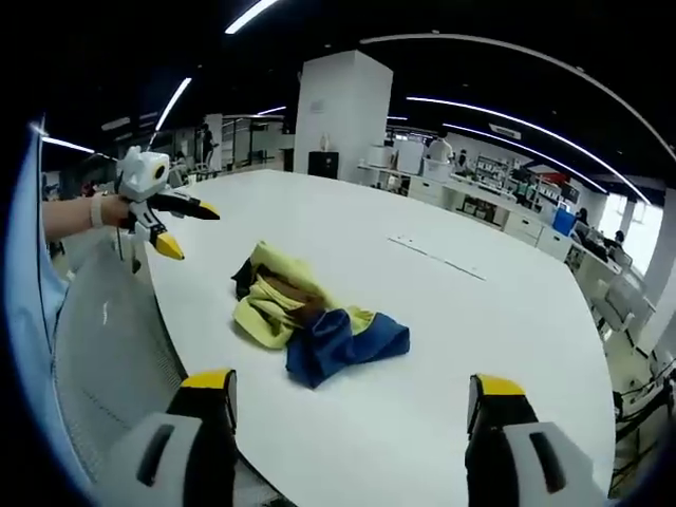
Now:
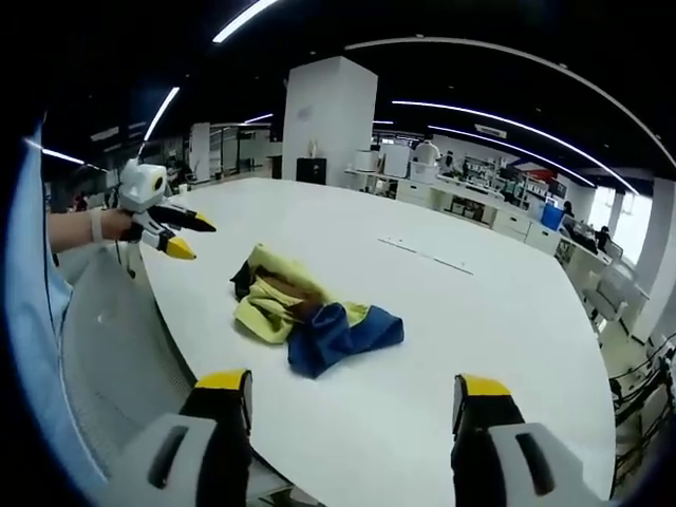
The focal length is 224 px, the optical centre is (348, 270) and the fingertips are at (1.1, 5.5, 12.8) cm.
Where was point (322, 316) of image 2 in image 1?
[324, 323]
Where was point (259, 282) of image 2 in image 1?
[260, 282]
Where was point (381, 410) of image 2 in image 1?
[381, 425]
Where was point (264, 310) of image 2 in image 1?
[264, 312]
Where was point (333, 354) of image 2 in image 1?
[333, 364]
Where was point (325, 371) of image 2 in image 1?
[324, 381]
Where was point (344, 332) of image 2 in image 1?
[347, 340]
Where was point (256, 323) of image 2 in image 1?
[254, 326]
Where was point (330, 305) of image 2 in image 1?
[333, 311]
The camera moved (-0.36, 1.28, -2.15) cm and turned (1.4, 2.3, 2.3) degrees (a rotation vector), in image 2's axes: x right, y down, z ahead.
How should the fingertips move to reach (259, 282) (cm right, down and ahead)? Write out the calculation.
Match in image 1: (260, 282)
Lens distortion: small
Without the rotation = (260, 282) rotated by (-1.4, -2.3, -2.3) degrees = (250, 292)
Parallax in y = 292 - 282 = 10 px
Pixels from centre = 292 - 270 = 22 px
Depth = (focal length * move down - pixels from centre * move ahead) / parallax = (224 * 1.28 - 22 * (-2.15)) / 10 = (286.72 - (-47.3)) / 10 = 334.02 / 10 = 33.4 cm
Right of the camera: about -14.2 cm
Down from the camera: about 1.9 cm
Offset = (right, down, depth) - fingertips = (-14.2, 1.9, 33.4) - (1.1, 5.5, 12.8) = (-15.3, -3.6, 20.6) cm
Is that point where the fingertips would close? no
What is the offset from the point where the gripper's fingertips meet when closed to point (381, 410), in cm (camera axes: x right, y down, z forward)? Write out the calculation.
Match in image 1: (381, 425)
Lens distortion: too large to triangulate
Depth: about 21.8 cm
Right of the camera: about 3.8 cm
Down from the camera: about 16.0 cm
Offset = (right, down, depth) - fingertips = (3.8, 16.0, 21.8) - (1.1, 5.5, 12.8) = (2.7, 10.5, 9.0) cm
Is that point where the fingertips would close? no
